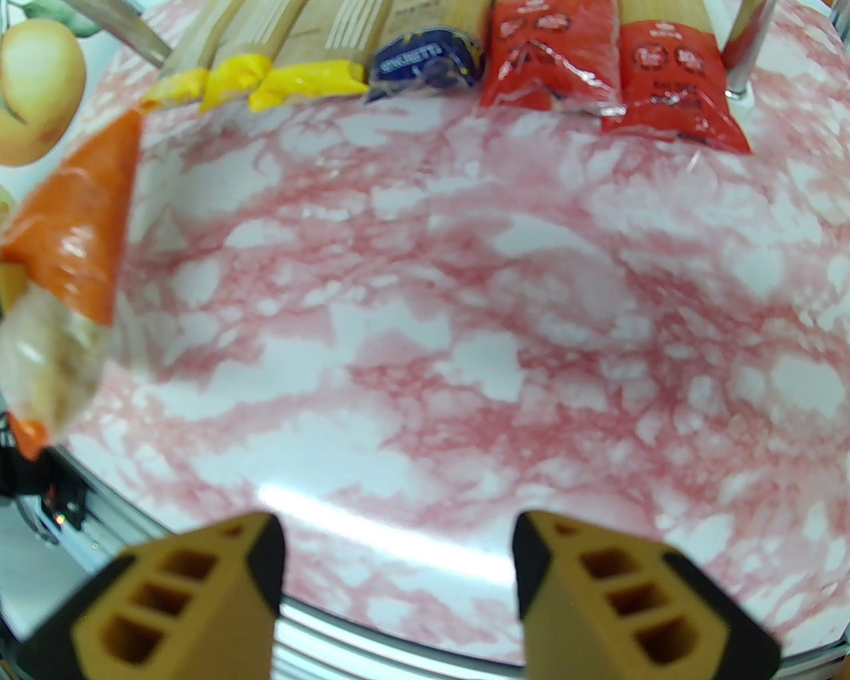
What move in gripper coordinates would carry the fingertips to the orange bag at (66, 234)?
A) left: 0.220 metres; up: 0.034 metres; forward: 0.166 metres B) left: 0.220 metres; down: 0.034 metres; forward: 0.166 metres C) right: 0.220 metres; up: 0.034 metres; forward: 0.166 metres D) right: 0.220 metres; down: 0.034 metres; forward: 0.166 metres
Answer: A
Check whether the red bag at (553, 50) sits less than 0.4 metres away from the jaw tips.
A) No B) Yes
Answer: B
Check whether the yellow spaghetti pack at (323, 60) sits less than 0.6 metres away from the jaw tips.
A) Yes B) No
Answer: A
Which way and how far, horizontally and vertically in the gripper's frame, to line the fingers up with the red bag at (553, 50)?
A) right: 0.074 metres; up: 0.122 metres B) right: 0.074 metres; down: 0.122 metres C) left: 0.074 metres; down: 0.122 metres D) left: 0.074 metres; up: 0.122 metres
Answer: A
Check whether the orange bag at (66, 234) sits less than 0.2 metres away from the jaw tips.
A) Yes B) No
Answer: B
